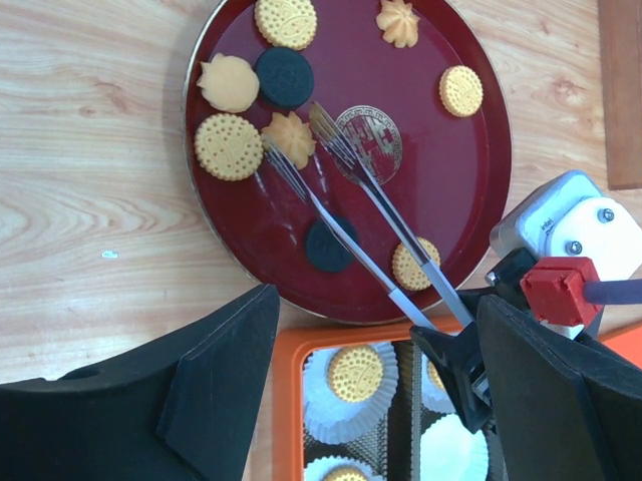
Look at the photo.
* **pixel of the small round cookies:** (229, 146)
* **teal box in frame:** no
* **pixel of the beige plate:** beige plate not visible
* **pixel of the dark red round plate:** (446, 190)
